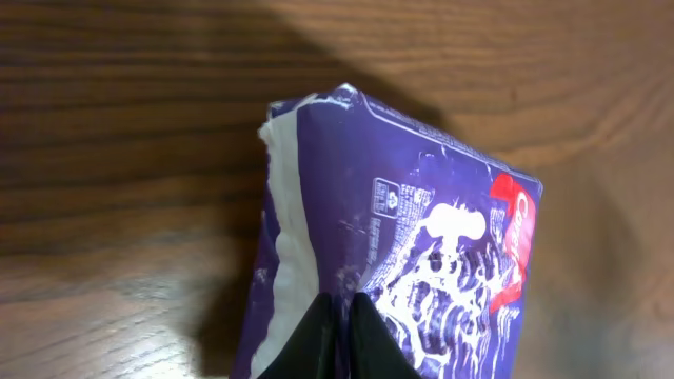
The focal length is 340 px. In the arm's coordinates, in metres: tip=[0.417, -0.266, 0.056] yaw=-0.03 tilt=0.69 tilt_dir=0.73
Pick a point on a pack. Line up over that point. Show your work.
Pack: pixel (421, 232)
Spot straight below the gripper: (265, 266)
Error right in the picture ≈ 0.030 m
Error up in the picture ≈ 0.021 m
Picture right, in the arm's axes = (cos(yaw), sin(yaw)) = (cos(-0.03), sin(-0.03)) = (1.000, -0.030)
Picture up, in the arm's axes = (-sin(yaw), cos(yaw)) = (0.030, 1.000)
Move = error right · picture right + error up · picture up = 0.030 · (1.000, -0.030) + 0.021 · (0.030, 1.000) = (0.031, 0.020) m
New position = tip + move = (0.417, -0.266) + (0.031, 0.020) = (0.448, -0.246) m
Distance to move = √(0.031² + 0.020²) = 0.037 m
Already lined up (within 0.02 m)? 0.037 ≥ 0.02, so no
